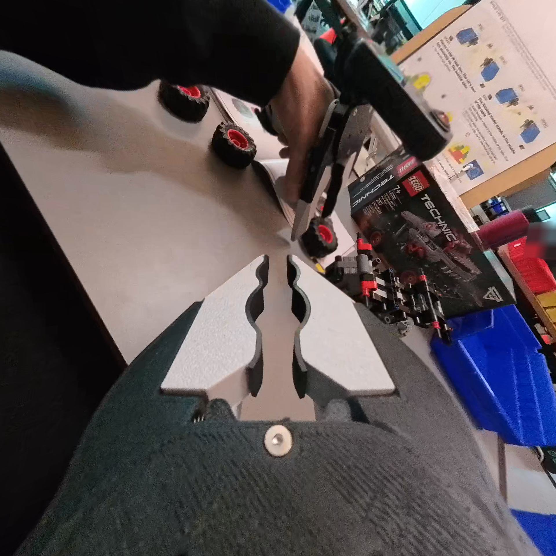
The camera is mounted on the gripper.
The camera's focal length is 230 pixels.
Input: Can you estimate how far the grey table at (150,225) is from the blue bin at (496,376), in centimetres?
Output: Looks like 73.8 centimetres.
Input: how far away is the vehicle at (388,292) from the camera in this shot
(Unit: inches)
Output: The depth is 10.8 inches.
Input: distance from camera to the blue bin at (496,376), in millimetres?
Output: About 527 millimetres from the camera.
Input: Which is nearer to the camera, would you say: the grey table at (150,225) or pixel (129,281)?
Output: Going with pixel (129,281).
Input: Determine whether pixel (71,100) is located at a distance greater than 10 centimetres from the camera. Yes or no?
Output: yes
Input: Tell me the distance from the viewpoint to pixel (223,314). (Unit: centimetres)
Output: Pixel (223,314) sits about 8.7 centimetres away.
